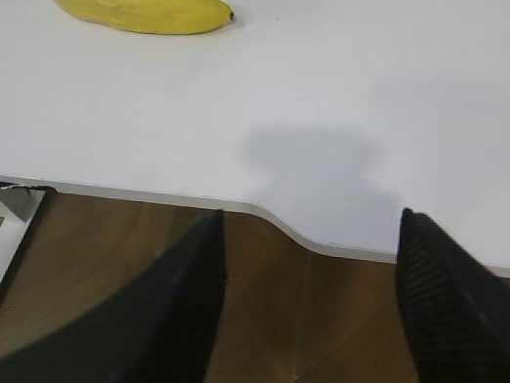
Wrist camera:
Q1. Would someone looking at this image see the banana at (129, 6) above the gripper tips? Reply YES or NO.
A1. YES.

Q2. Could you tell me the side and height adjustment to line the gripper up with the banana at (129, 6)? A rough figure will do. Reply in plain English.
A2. The sideways and vertical offset from the gripper's axis to the banana at (129, 6) is 15 cm left and 1 cm up.

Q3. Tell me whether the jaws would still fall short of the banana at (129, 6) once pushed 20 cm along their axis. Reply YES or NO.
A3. YES

